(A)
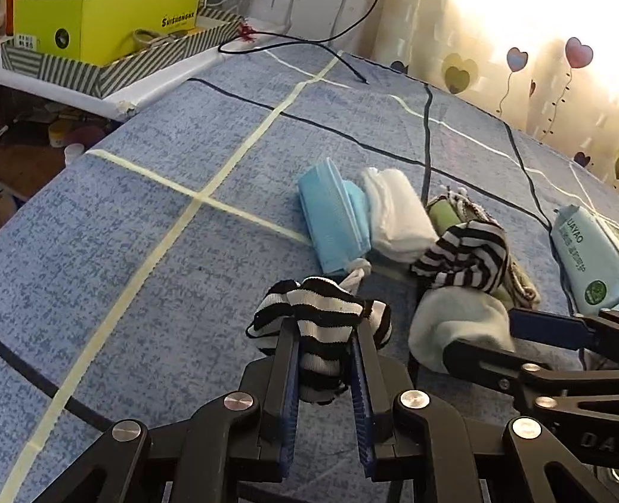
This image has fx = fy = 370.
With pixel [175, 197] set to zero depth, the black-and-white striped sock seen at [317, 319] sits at -12.4 cm.
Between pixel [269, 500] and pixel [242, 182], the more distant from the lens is pixel [242, 182].
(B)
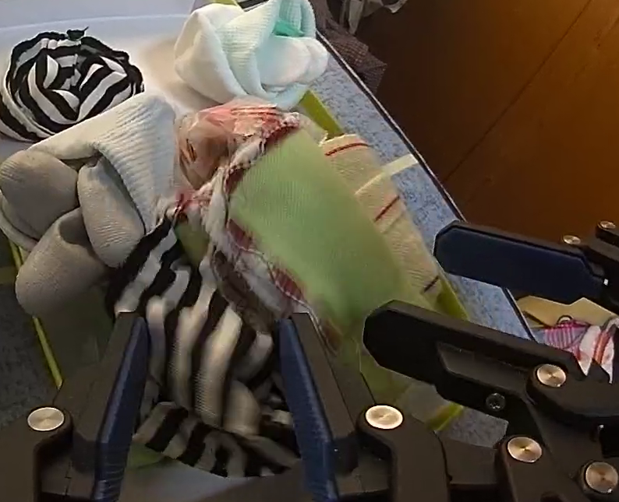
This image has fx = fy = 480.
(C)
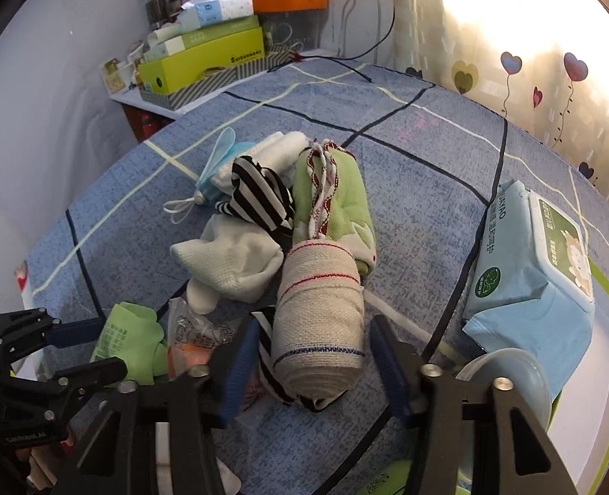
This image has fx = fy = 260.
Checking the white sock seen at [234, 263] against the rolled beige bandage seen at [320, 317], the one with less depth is the rolled beige bandage.
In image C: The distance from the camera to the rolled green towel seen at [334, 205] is 16.7 cm.
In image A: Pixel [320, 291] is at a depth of 11.8 cm.
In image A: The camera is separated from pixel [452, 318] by 18.7 cm.
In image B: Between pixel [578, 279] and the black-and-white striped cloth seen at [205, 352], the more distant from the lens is pixel [578, 279].
